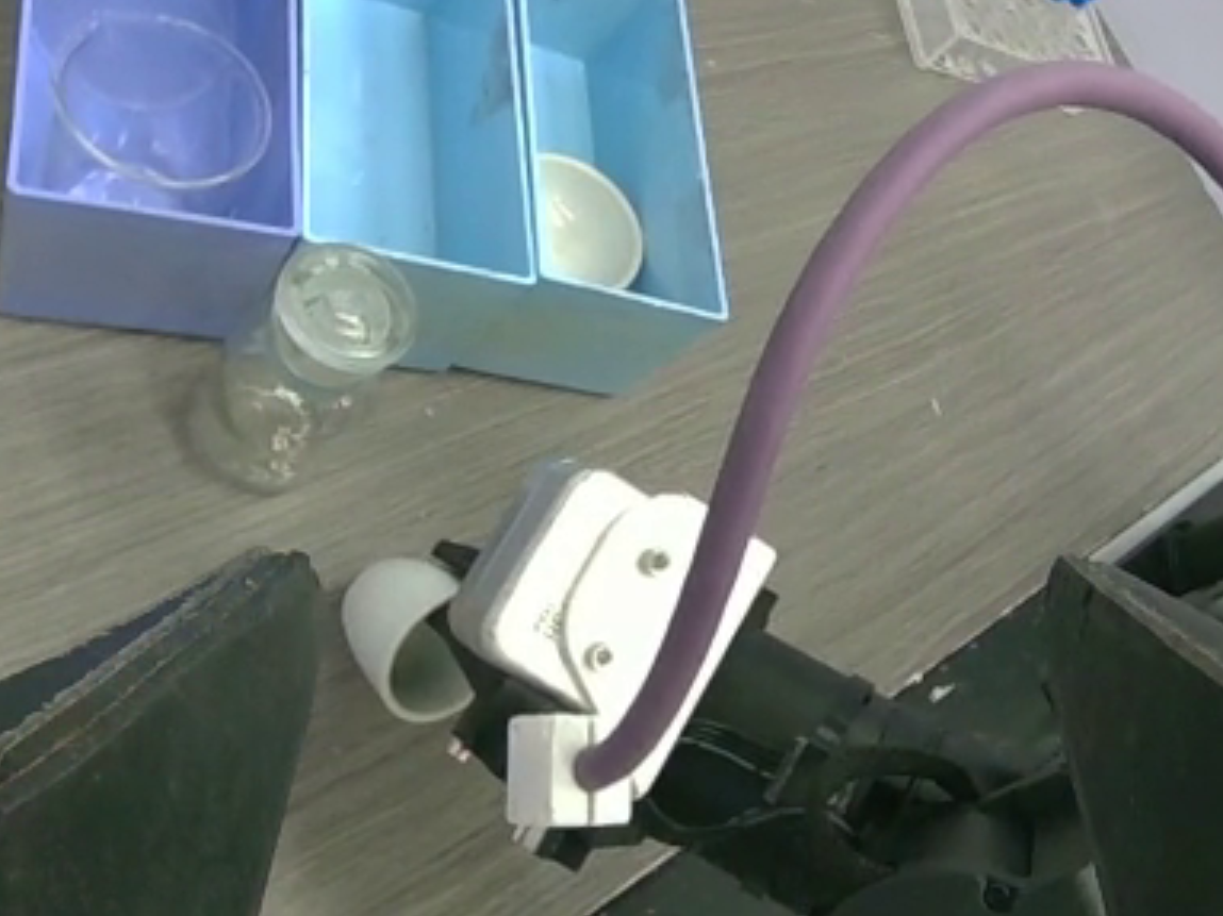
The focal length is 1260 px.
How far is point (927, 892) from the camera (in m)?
0.213
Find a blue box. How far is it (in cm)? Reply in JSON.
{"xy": [183, 266], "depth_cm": 35.5}
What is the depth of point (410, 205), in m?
0.463
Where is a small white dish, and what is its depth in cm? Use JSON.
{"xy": [589, 218], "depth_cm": 47.5}
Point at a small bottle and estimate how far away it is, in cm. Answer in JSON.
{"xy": [292, 378], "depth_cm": 33.9}
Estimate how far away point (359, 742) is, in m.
0.378
